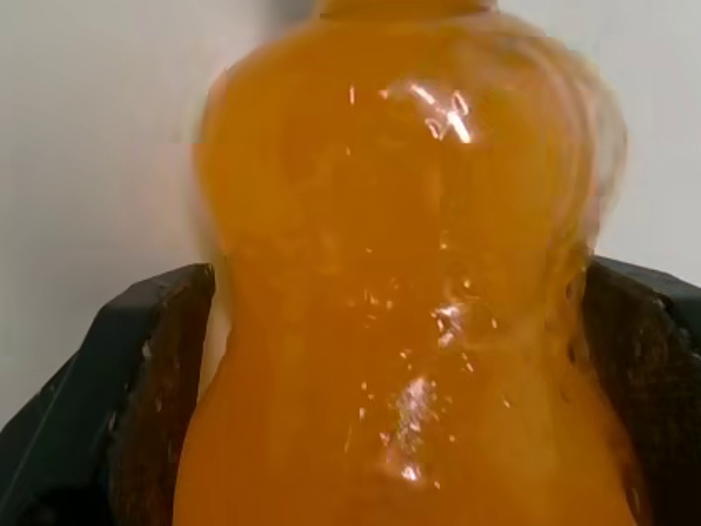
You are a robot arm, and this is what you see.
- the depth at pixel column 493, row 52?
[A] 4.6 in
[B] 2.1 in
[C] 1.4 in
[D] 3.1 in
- [D]
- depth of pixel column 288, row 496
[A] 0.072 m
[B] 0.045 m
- [A]
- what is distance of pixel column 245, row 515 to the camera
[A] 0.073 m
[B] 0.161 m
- [A]
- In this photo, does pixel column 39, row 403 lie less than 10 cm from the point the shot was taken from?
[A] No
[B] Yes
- [B]
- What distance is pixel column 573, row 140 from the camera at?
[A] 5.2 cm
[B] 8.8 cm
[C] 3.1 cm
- [B]
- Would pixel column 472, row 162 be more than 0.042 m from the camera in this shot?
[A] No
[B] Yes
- [B]
